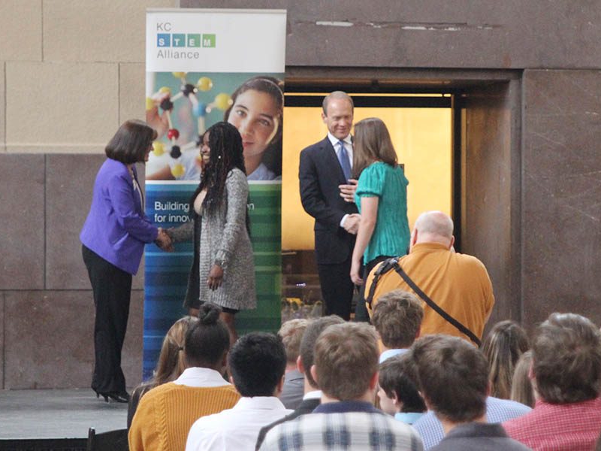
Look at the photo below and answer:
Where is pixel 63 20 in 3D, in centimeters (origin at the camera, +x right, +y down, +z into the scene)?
(-183, -158, 1732)

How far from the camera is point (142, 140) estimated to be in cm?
1479

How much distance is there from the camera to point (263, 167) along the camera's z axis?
1473cm

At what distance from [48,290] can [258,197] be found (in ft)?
10.0

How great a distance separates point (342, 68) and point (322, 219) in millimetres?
2204

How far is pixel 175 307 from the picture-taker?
14915 mm

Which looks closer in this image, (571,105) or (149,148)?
(149,148)

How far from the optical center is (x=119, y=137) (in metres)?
14.8

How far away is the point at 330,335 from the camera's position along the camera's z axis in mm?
6592

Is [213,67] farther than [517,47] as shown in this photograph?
No

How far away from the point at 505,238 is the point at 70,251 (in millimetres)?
3498

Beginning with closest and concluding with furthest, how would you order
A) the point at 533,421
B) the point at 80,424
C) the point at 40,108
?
the point at 533,421, the point at 80,424, the point at 40,108

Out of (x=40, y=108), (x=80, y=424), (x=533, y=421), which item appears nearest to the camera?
(x=533, y=421)

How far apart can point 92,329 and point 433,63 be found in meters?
3.37

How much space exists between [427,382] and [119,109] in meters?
11.4

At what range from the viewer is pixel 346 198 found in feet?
50.8

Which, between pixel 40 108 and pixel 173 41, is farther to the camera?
pixel 40 108

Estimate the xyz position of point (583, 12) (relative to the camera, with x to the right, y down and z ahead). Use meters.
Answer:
(2.23, -1.68, 17.71)

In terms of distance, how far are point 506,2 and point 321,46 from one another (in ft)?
4.94

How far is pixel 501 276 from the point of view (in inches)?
718

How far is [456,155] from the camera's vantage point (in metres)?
19.8

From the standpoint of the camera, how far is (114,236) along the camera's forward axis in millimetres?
14917

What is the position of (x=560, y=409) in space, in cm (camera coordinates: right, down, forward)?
(84, 59, 721)
